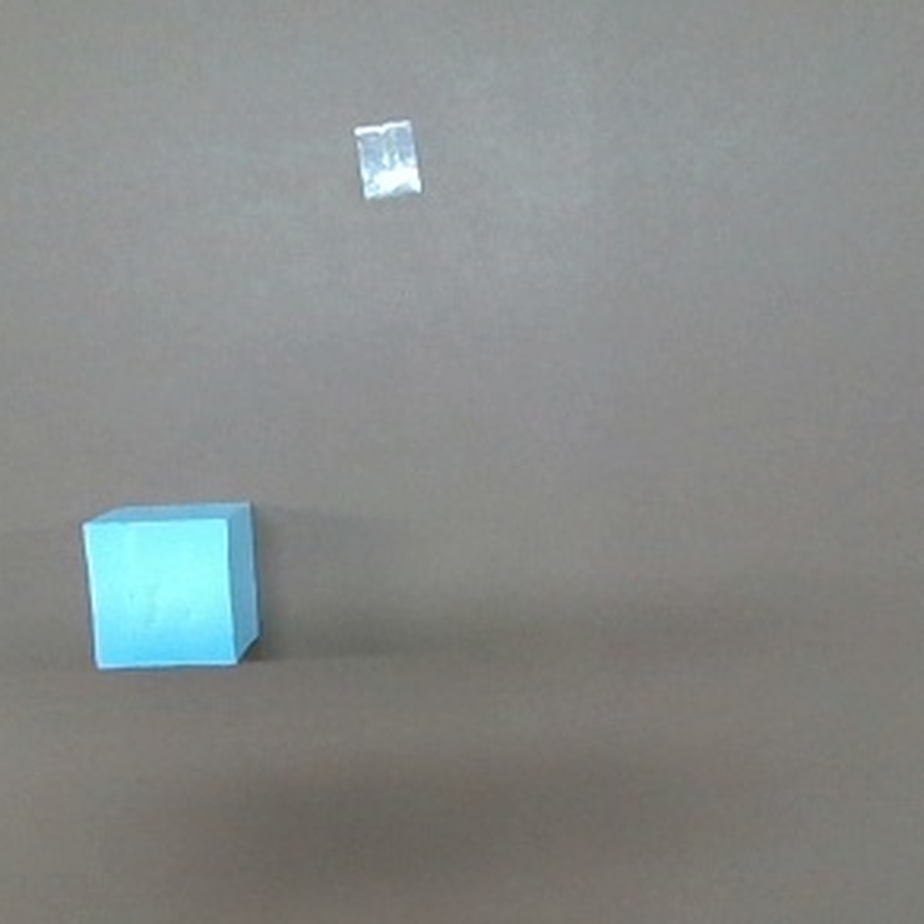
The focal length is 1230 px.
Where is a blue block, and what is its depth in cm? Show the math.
Position in the image: (169, 568)
Opposite edges: (167, 508), (175, 666)
Apparent size = √((175 - 167)² + (666 - 508)²) = 158 px
Real size ≈ 6.4 cm
Depth = focal length · real size / apparent size = 1230 · 6.4 / 158 = 49.8 cm
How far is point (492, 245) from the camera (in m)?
0.52
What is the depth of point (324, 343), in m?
0.53
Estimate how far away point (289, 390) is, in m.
0.54
